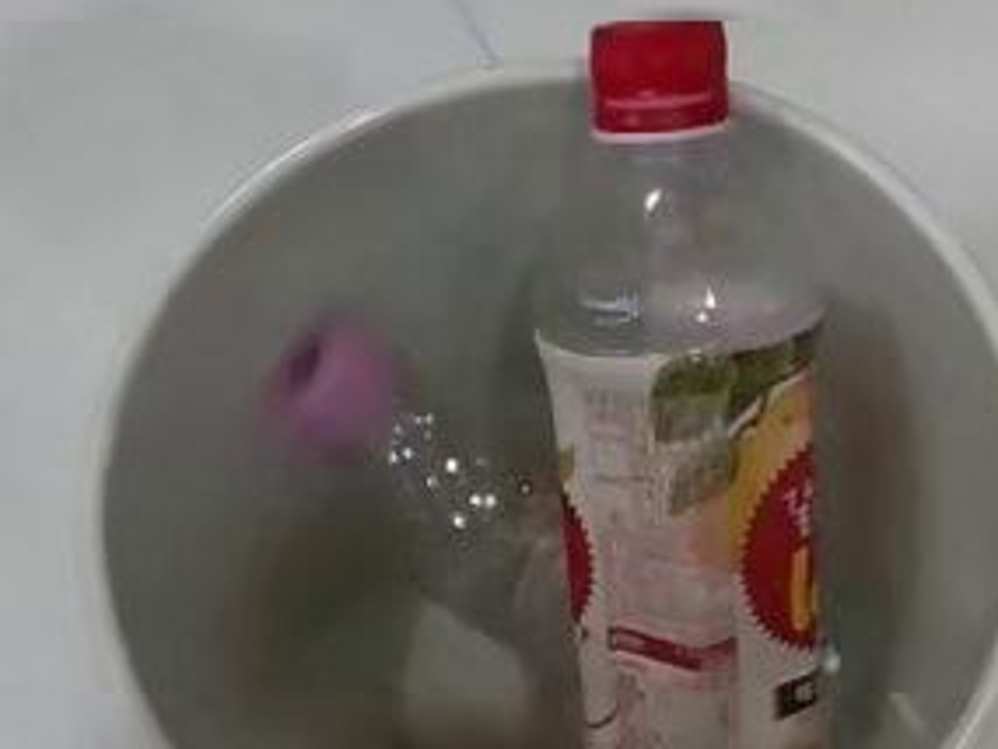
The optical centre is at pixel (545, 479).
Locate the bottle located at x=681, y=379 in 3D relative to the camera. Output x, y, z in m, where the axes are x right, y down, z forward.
(0.030, -0.022, 0.306)
